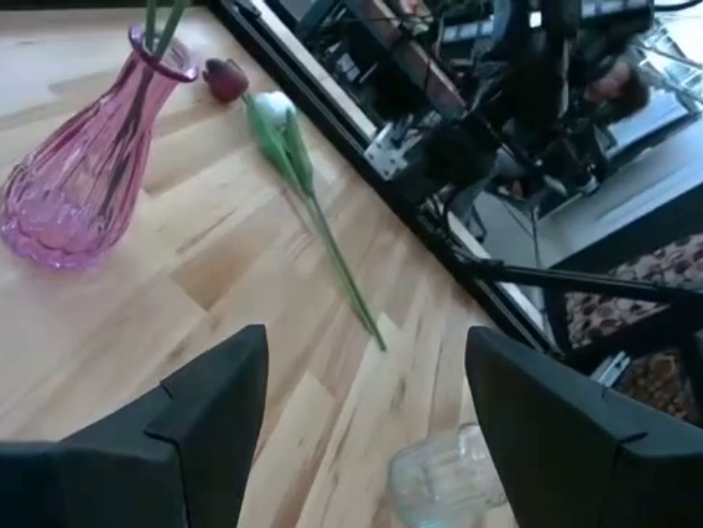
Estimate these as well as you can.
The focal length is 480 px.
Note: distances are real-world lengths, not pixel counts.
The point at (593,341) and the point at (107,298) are 0.643 meters apart.
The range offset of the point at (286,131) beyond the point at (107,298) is 0.253 meters.
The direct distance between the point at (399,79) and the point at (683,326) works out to 1.268 meters.
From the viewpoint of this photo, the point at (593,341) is 0.687 meters away.
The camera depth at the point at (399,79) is 1.645 meters.
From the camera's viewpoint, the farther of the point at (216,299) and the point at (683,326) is the point at (683,326).
